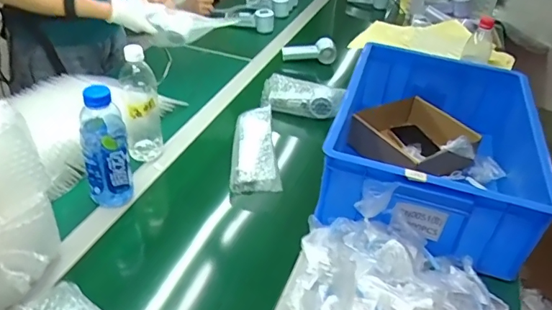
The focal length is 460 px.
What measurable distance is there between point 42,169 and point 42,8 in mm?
551

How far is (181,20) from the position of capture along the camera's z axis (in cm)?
106.5

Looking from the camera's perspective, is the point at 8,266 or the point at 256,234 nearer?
the point at 8,266

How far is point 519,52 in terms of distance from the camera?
1.565m

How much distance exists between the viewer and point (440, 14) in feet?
4.795

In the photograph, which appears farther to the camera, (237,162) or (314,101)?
(314,101)

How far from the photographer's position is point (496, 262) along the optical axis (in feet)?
2.361

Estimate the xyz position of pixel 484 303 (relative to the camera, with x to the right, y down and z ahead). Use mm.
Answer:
(300, 214, 662)

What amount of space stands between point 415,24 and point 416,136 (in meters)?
0.574

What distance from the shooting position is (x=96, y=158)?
2.399 feet

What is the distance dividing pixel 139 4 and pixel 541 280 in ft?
4.575

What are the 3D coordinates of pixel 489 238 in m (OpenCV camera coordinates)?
(0.322, 0.126, 0.696)

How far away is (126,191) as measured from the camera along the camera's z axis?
0.811 m

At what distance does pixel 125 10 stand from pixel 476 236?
0.856 m

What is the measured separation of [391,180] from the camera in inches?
26.55

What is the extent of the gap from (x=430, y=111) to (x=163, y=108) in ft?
1.935

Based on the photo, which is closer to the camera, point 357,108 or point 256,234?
point 256,234

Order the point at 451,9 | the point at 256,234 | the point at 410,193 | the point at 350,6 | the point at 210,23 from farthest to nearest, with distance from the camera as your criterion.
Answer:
the point at 350,6
the point at 451,9
the point at 210,23
the point at 256,234
the point at 410,193

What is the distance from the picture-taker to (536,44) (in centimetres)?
163.8

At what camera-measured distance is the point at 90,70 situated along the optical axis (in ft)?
3.957

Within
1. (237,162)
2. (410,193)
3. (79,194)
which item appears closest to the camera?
(410,193)

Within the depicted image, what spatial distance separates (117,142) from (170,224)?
35.1cm

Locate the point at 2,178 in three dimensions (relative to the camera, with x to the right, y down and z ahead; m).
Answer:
(-0.332, 0.029, 0.564)
